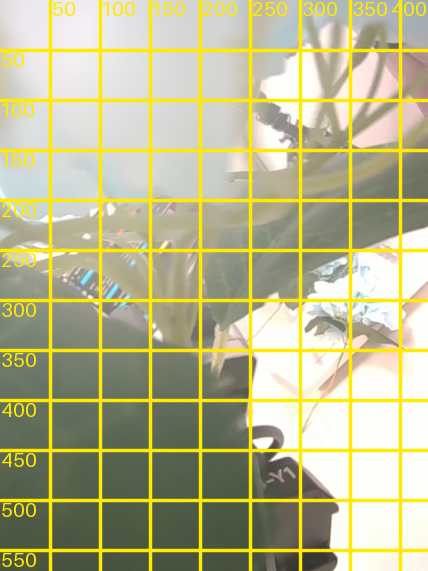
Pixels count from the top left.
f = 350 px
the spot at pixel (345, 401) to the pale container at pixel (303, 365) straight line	0.150m
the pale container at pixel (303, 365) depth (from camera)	0.772m
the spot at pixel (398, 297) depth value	0.618m
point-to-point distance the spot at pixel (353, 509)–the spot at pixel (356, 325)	0.284m
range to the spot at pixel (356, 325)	0.618m
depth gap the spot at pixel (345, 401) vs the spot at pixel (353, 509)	0.126m
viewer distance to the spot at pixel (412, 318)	0.612m
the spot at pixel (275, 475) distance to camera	0.161m
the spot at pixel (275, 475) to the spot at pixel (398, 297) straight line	0.553m
